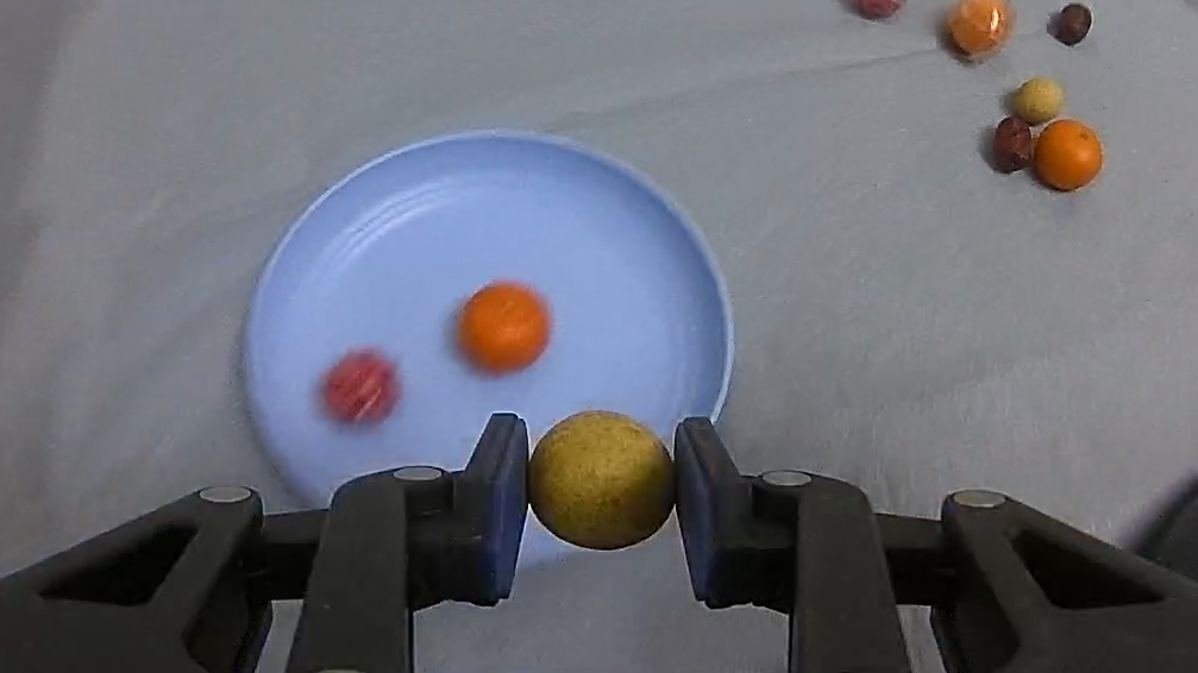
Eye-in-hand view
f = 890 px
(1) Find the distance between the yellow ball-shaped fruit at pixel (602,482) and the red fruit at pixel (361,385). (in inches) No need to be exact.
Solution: 9 inches
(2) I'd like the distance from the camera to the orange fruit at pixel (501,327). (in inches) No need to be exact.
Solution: 14 inches
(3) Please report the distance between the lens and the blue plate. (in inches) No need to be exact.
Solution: 16 inches
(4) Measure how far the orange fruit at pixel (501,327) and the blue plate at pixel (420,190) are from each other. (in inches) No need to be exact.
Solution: 3 inches
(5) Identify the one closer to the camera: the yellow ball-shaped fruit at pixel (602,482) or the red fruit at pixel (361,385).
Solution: the yellow ball-shaped fruit
